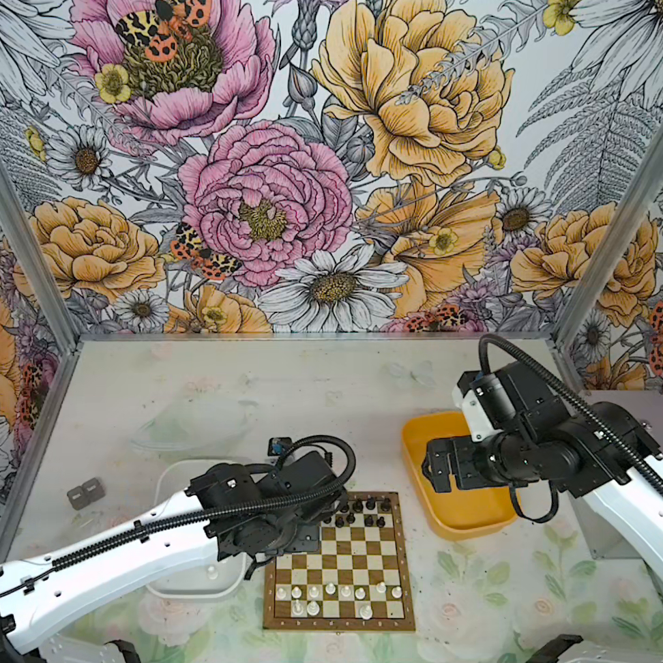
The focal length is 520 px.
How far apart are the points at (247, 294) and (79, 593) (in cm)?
85.8
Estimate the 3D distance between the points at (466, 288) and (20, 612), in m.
1.071
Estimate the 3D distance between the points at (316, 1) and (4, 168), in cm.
62.6
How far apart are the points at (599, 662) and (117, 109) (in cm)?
107.1
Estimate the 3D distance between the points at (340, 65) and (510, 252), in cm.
53.2
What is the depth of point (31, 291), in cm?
112.7
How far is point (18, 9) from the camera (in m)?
0.787
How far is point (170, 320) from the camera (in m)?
1.268
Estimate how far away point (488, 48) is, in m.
0.829
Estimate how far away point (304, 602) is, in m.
0.823
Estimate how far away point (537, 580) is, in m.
0.878
